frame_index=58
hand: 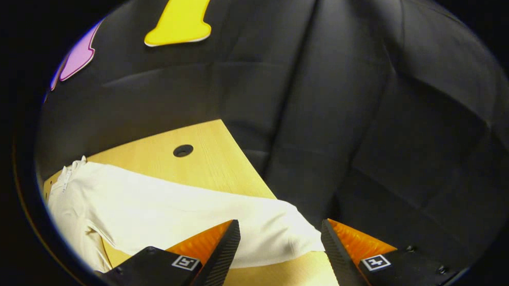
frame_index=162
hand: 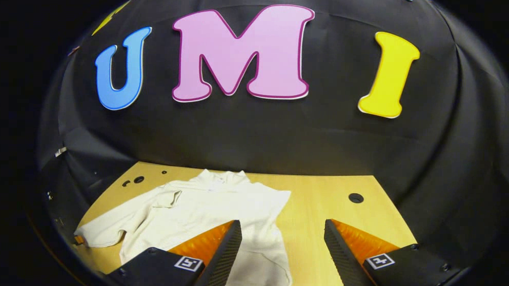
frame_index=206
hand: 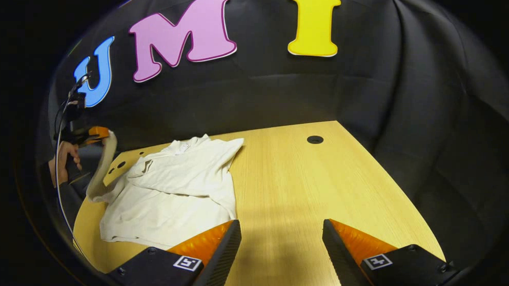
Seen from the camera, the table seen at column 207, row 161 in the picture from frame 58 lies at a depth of 0.36 meters.
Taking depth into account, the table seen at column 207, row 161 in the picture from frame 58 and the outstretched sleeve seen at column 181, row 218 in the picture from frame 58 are 0.16 meters apart.
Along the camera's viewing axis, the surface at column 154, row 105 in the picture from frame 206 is 0.52 meters out.
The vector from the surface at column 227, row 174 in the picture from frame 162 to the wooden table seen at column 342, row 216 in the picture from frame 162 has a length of 0.42 meters.
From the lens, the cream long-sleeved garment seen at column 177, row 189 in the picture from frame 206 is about 0.36 meters away.
